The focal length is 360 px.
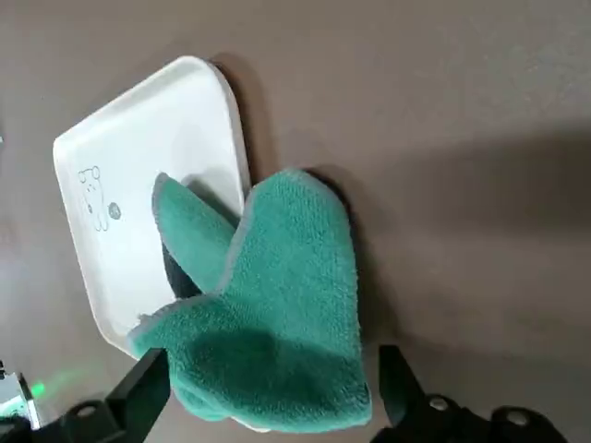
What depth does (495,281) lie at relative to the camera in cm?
11.8

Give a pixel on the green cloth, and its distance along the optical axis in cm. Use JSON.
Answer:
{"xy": [264, 305], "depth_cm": 15.5}

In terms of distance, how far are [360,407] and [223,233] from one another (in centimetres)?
10.3

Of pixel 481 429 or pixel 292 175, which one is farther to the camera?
pixel 292 175

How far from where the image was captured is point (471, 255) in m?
0.12

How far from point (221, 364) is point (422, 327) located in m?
0.09

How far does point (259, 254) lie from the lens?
0.16 metres

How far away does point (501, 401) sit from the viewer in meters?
0.12

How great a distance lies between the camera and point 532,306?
0.368 feet

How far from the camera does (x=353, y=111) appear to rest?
0.461ft

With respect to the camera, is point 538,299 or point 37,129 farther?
point 37,129

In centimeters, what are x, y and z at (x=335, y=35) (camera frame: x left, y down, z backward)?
(-1.5, -7.3, -13.9)

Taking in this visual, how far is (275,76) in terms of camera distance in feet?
0.54

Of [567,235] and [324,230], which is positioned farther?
[324,230]

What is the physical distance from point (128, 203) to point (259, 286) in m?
0.20

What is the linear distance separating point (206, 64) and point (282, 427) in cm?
17.0

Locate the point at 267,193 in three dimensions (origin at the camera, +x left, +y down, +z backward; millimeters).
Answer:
(13, -13, -155)

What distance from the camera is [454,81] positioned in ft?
0.37
